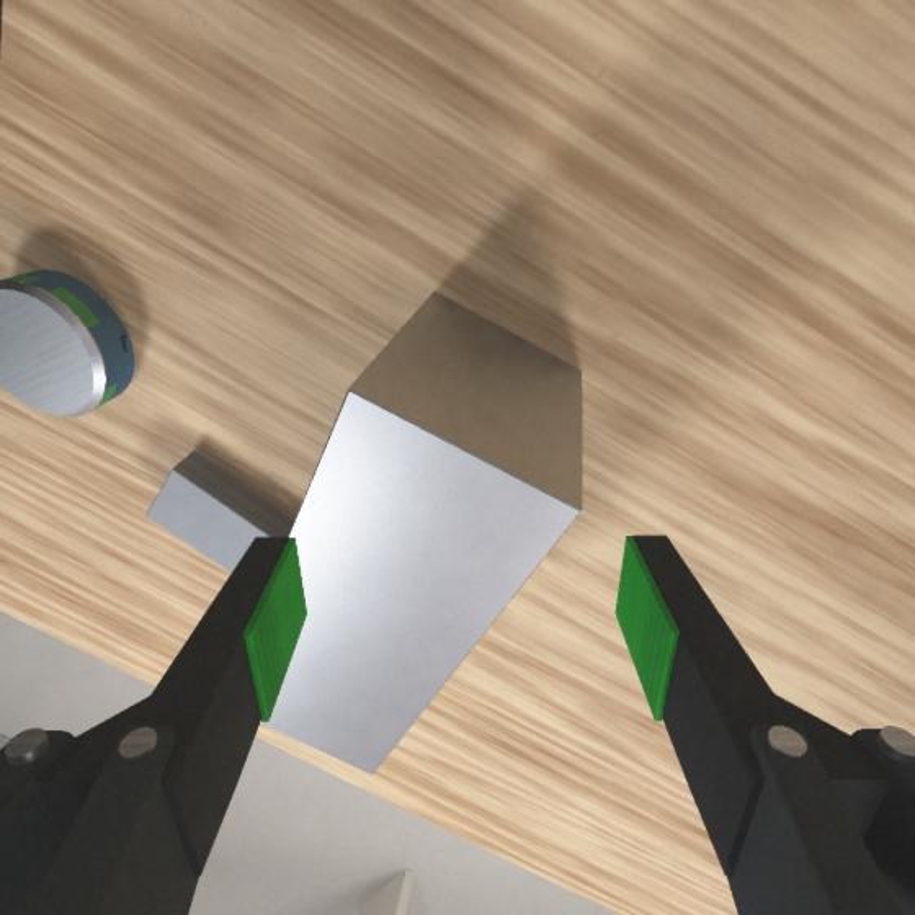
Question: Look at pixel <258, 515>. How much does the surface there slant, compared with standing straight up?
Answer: about 1 degree

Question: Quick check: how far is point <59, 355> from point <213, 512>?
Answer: about 128 millimeters

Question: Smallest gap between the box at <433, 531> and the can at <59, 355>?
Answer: about 151 millimeters

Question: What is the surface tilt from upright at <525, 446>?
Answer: about 0 degrees

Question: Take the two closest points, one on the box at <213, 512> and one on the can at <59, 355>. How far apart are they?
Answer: about 57 millimeters

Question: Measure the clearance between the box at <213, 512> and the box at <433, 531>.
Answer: about 17 millimeters

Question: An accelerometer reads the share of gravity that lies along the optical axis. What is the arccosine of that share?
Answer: about 32 degrees

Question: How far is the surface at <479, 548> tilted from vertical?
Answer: about 90 degrees

